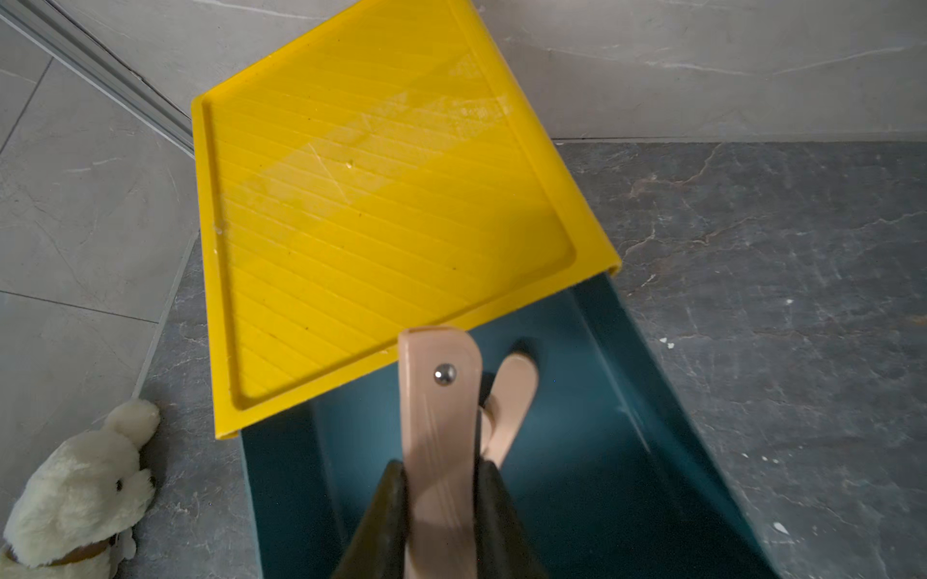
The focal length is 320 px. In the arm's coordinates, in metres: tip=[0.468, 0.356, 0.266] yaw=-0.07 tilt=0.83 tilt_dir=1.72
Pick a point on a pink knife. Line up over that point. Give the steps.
Pink knife: pixel (436, 401)
Spot straight below the gripper: (448, 475)
Error right in the image ≈ 0.002 m
Error up in the image ≈ 0.019 m
Image right, in the arm's axes = (cos(yaw), sin(yaw)) = (cos(-0.07), sin(-0.07)) = (0.998, -0.070)
Image up, in the arm's axes = (-sin(yaw), cos(yaw)) = (0.070, 0.998)
Move = error right * image right + error up * image up = 0.002 * (0.998, -0.070) + 0.019 * (0.070, 0.998) = (0.003, 0.019) m
Goal = tip + move = (0.468, 0.356) + (0.003, 0.019) = (0.471, 0.375) m
Distance to move = sqrt(0.003^2 + 0.019^2) = 0.019 m
Lined up before moving (within 0.02 m)? 0.019 < 0.02, so yes
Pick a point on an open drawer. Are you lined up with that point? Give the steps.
Open drawer: pixel (626, 426)
Spot straight below the gripper: (448, 475)
Error right in the image ≈ 0.073 m
Error up in the image ≈ 0.011 m
Image right, in the arm's axes = (cos(yaw), sin(yaw)) = (cos(-0.07), sin(-0.07)) = (0.998, -0.070)
Image up, in the arm's axes = (-sin(yaw), cos(yaw)) = (0.070, 0.998)
Move = error right * image right + error up * image up = 0.073 * (0.998, -0.070) + 0.011 * (0.070, 0.998) = (0.074, 0.006) m
Goal = tip + move = (0.468, 0.356) + (0.074, 0.006) = (0.542, 0.362) m
Distance to move = sqrt(0.074^2 + 0.006^2) = 0.074 m
Lined up (within 0.02 m)? 0.074 >= 0.02, so no
